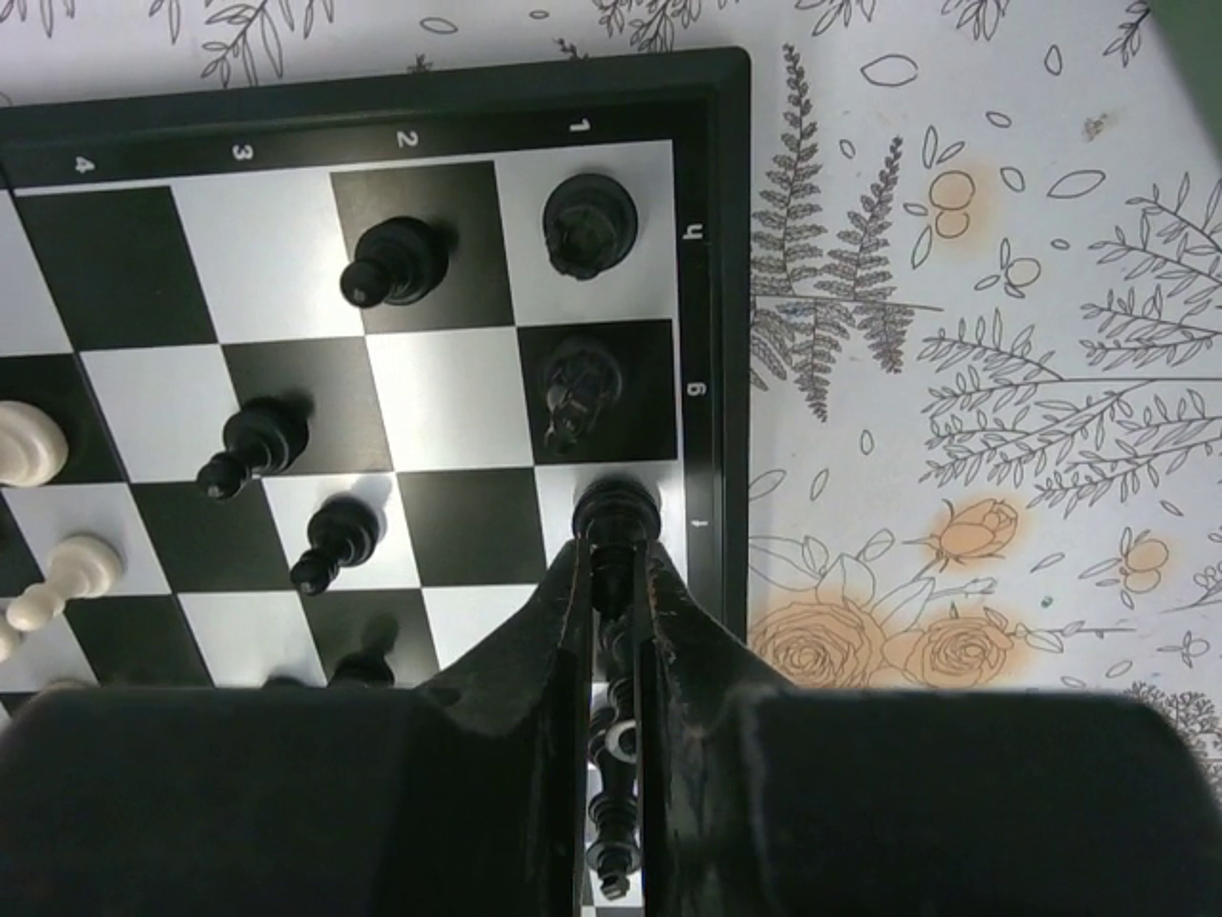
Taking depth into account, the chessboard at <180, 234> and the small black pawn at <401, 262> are 2 in apart.
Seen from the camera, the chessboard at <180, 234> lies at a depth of 6 in.
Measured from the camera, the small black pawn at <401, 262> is 5 in away.
